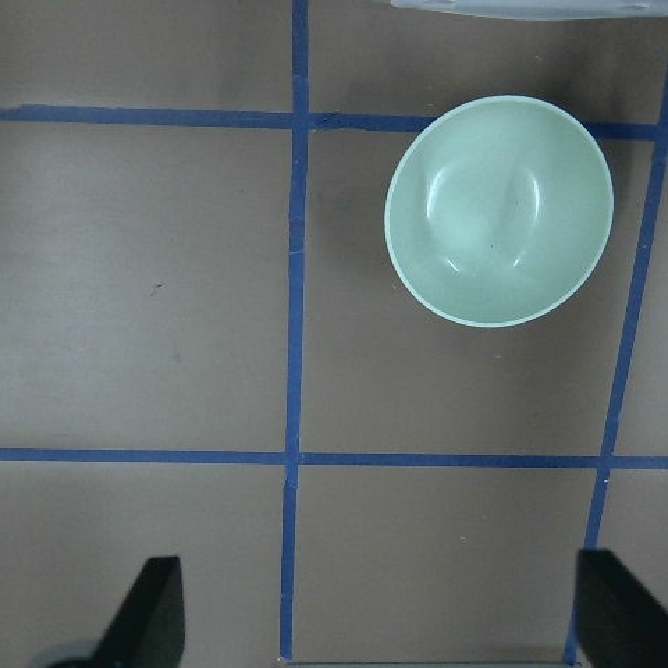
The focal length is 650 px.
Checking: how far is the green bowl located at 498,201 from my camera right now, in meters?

0.430

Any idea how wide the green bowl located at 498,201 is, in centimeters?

13.4

